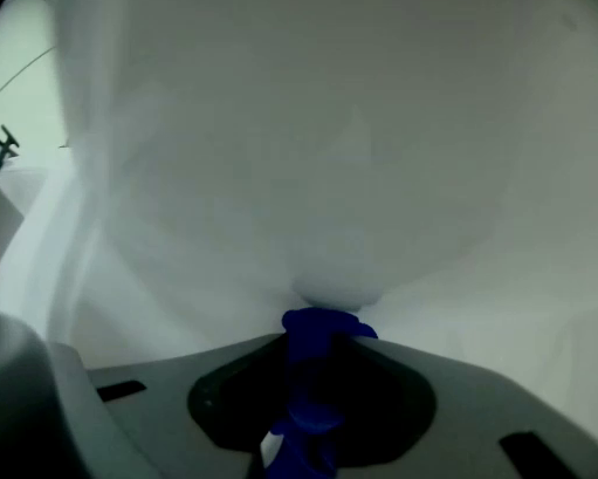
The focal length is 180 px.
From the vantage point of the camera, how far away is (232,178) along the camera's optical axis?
8.9 cm

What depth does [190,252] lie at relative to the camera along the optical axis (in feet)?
0.350

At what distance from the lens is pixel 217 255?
105mm

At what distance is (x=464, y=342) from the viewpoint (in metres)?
0.082

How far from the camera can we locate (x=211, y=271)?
0.357ft

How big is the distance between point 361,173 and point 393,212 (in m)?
0.026

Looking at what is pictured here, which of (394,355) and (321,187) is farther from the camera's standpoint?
(321,187)

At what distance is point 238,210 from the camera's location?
0.094 metres

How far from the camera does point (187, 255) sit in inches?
4.25

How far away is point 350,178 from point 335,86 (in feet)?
0.151

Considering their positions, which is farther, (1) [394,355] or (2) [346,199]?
(2) [346,199]

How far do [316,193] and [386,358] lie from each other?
0.269 feet

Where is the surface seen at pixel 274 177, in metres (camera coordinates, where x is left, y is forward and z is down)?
(0.012, 0.087, -0.031)

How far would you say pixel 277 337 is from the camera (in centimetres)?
9.1

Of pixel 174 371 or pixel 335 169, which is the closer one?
pixel 174 371

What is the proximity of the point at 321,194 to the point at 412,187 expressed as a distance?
0.047m

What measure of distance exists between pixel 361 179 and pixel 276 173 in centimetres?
4.2

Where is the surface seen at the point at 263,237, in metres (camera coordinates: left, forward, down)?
(0.019, 0.097, -0.001)

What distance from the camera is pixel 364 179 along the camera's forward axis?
81 millimetres

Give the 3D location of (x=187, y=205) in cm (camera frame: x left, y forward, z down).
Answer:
(6.7, 9.7, -2.1)

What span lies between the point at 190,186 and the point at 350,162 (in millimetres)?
89
